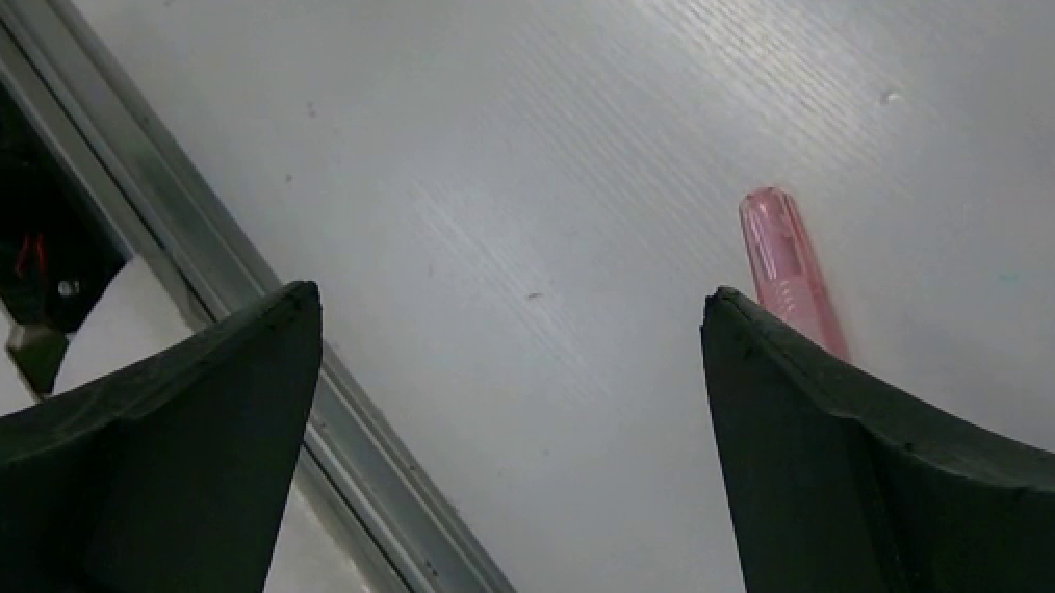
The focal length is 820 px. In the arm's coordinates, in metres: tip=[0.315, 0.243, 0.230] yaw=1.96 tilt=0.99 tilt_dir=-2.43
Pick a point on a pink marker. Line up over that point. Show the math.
Pink marker: pixel (787, 277)
Where the gripper would land: (748, 264)
Gap right in the image ≈ 0.016 m
Gap up in the image ≈ -0.005 m
Image right, in the arm's axes = (cos(yaw), sin(yaw)) = (cos(1.96), sin(1.96)) = (-0.379, 0.925)
Image up, in the arm's axes = (-sin(yaw), cos(yaw)) = (-0.925, -0.379)
Move = gap right · image right + gap up · image up = 0.016 · (-0.379, 0.925) + (-0.005) · (-0.925, -0.379) = (-0.001, 0.017) m
New position = tip + move = (0.315, 0.243) + (-0.001, 0.017) = (0.314, 0.260) m
Length of the move = √((-0.001)² + 0.017²) = 0.017 m
Lined up to begin with (within 0.02 m)? 0.017 < 0.02, so yes
